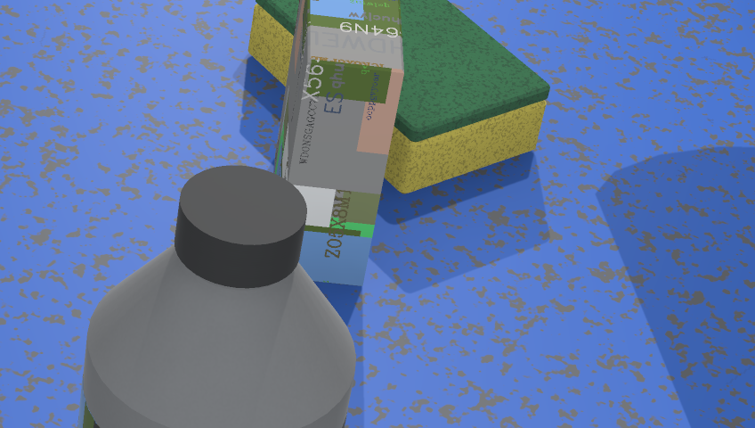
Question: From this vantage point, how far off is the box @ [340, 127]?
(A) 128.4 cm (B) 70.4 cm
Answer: (B) 70.4 cm

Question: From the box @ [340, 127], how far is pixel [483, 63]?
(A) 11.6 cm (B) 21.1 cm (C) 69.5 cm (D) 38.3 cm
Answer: (A) 11.6 cm

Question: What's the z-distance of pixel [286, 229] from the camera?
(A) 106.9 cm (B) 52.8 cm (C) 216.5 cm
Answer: (B) 52.8 cm

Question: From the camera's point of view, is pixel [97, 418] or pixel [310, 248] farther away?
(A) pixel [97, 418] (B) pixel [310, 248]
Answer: (B) pixel [310, 248]

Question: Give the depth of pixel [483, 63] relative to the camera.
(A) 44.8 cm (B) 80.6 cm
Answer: (B) 80.6 cm

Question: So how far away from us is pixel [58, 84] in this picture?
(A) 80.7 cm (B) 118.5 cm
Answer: (A) 80.7 cm

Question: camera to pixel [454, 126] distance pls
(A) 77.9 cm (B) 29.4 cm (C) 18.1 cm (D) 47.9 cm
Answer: (A) 77.9 cm

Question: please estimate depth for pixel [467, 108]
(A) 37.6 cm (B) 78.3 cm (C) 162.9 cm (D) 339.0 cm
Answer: (B) 78.3 cm

